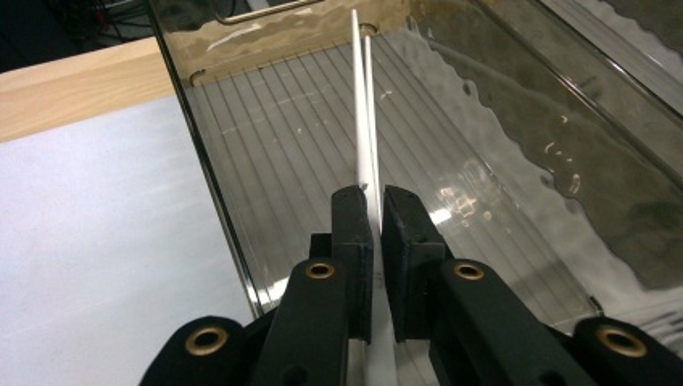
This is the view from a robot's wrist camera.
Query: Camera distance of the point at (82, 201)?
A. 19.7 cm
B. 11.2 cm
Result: A.
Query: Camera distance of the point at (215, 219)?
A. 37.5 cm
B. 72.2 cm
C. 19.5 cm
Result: C.
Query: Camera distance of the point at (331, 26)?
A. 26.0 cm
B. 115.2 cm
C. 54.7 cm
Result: A.
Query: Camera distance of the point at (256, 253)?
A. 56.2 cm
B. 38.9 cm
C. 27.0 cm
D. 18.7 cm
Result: D.
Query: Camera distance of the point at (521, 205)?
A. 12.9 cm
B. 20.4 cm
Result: B.
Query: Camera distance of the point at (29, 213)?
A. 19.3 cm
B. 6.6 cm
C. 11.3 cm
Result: A.
